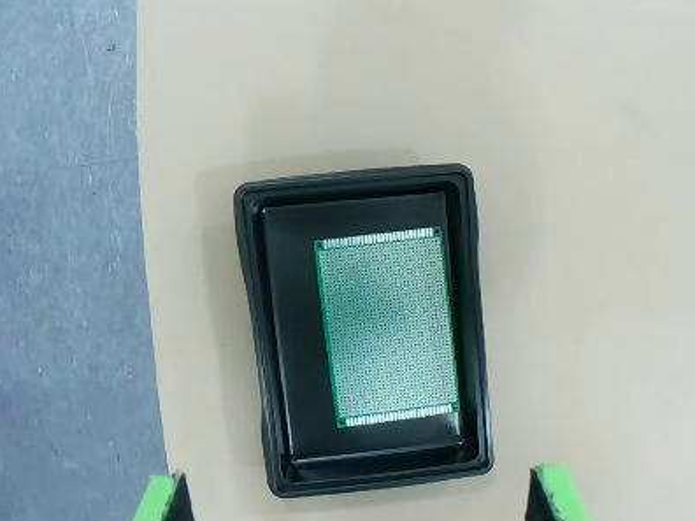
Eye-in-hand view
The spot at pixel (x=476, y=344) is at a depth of 37 cm.
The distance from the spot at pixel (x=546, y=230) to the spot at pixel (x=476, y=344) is 9 cm.
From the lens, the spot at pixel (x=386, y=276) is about 39 cm away.
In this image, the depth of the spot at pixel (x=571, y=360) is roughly 40 cm.
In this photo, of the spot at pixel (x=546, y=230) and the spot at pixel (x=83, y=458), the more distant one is the spot at pixel (x=83, y=458).
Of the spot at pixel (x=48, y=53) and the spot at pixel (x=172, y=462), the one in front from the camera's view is the spot at pixel (x=172, y=462).
